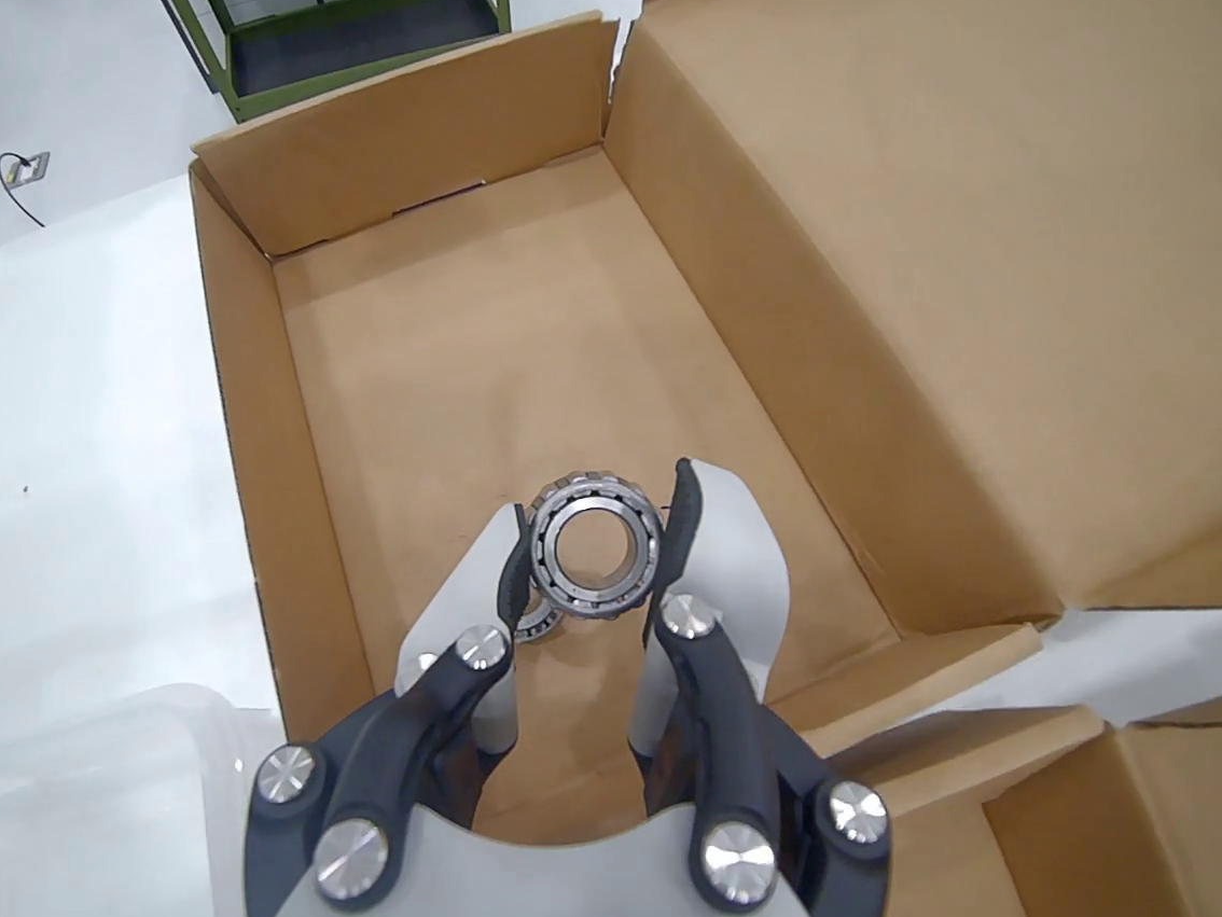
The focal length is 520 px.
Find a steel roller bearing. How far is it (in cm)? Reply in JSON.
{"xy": [578, 492], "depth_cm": 12.5}
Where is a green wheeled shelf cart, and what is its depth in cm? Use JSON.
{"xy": [271, 63], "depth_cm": 108.8}
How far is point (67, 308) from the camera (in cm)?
28.6
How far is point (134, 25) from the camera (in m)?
1.43
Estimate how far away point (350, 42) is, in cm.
109.0
